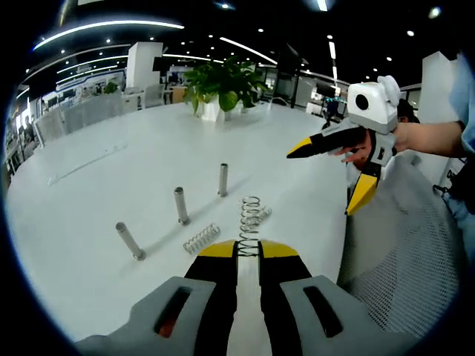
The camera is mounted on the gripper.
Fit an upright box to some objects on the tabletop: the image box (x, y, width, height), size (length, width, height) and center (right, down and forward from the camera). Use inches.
- metal pin: [116, 222, 29, 39]; [0.6, 0.4, 2.3]; [-4.7, 2.9, 5.3] in
- metal pin: [174, 187, 16, 38]; [0.5, 0.4, 2.3]; [-2.8, 1.6, 7.6] in

